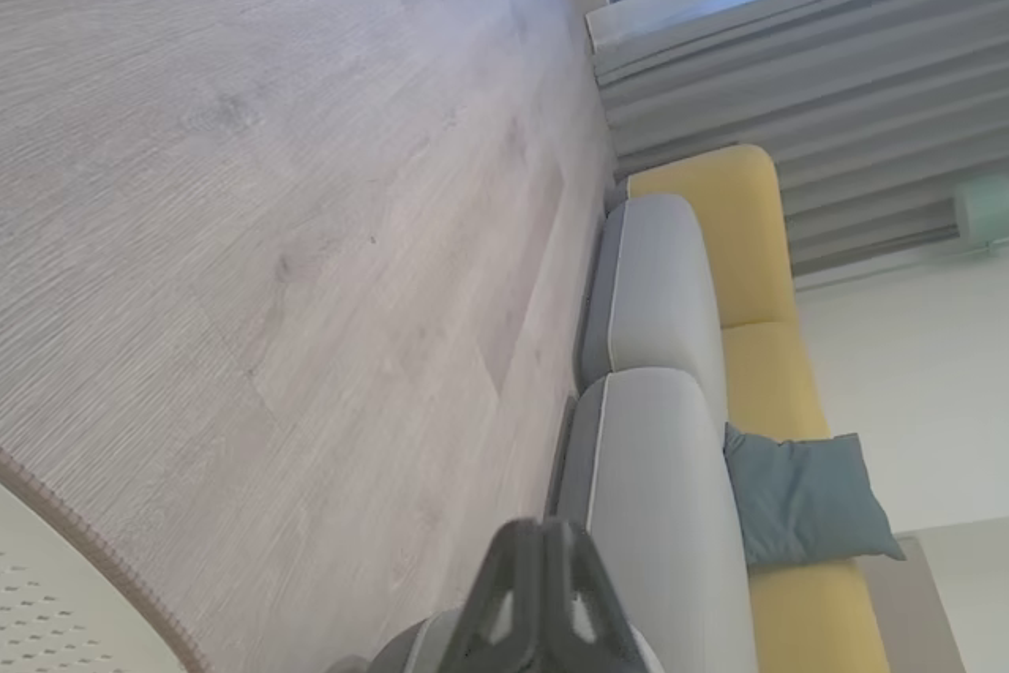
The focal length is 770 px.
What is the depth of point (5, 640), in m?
0.436
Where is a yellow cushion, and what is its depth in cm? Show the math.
Pixel: (727, 177)
Endpoints: (697, 157), (725, 325)
Apparent span = √((725 - 697)² + (325 - 157)²) = 170 px
Real span ≈ 64.6 cm
Distance from the camera = focal length · real span / apparent span = 770 · 64.6 / 170 = 292.6 cm
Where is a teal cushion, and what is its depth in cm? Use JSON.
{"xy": [810, 514], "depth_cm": 202.3}
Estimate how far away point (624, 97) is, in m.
3.514
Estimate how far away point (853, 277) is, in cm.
383.7
